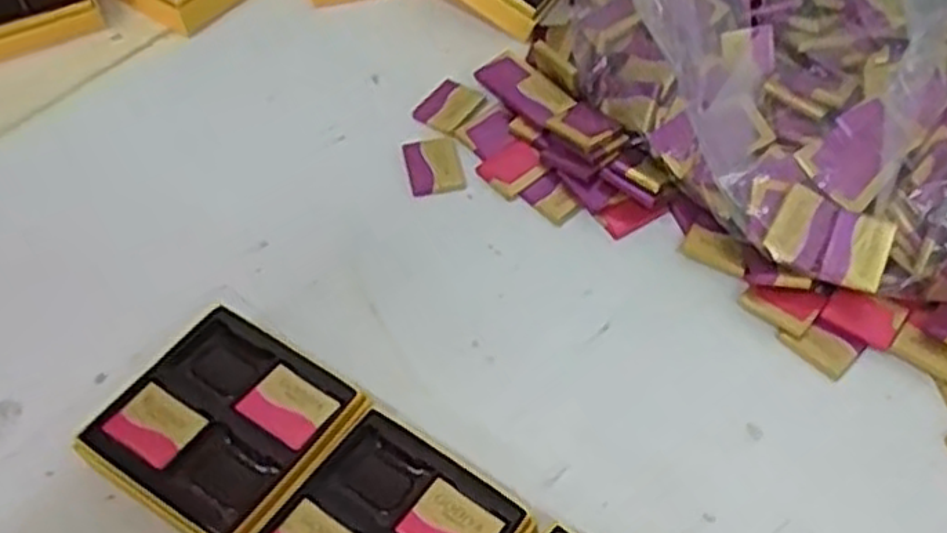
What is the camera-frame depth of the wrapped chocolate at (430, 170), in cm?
53.6
